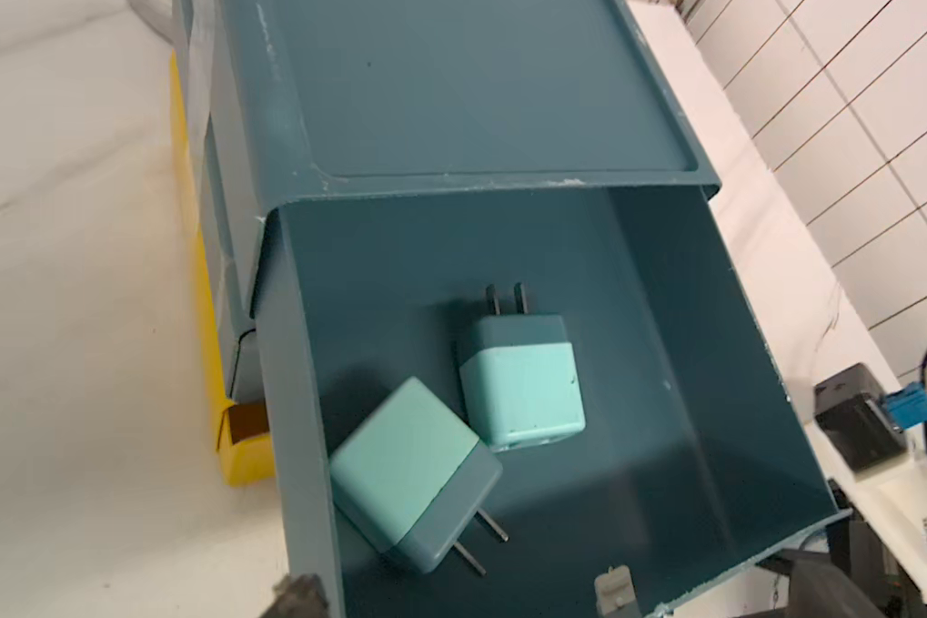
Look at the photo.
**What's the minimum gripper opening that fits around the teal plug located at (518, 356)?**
For the teal plug located at (518, 356), the width is 0.044 m.

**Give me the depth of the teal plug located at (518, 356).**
In camera coordinates, the teal plug located at (518, 356) has a depth of 0.226 m.

